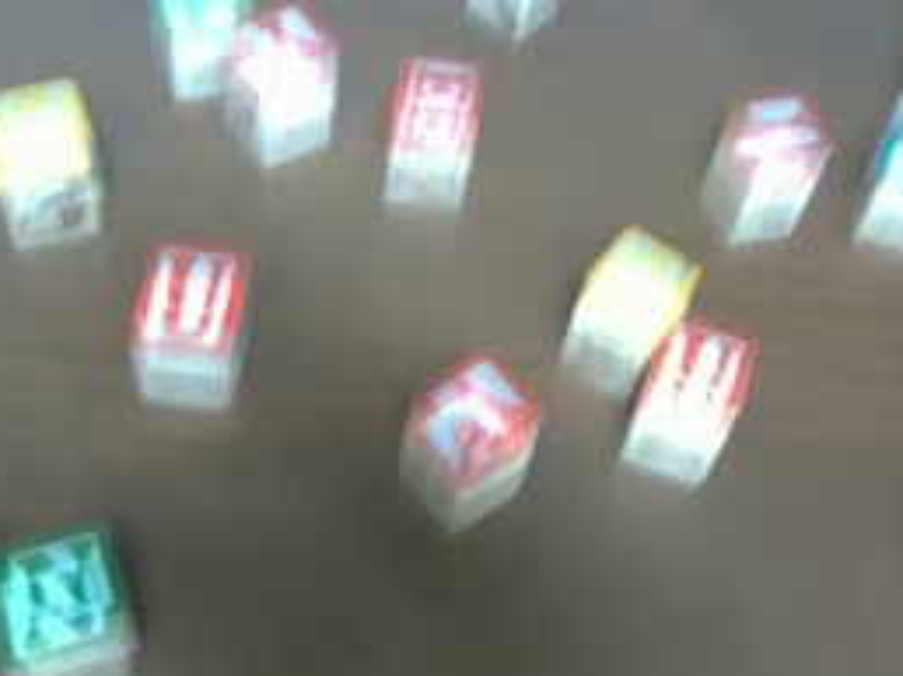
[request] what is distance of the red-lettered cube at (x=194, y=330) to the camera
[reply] 34.9cm
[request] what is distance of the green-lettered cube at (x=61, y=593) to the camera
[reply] 30.0cm
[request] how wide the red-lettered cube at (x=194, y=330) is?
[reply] 3.3cm
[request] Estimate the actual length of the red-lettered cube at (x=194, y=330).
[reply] 5.0cm
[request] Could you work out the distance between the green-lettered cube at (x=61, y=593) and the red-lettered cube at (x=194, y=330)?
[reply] 9.0cm
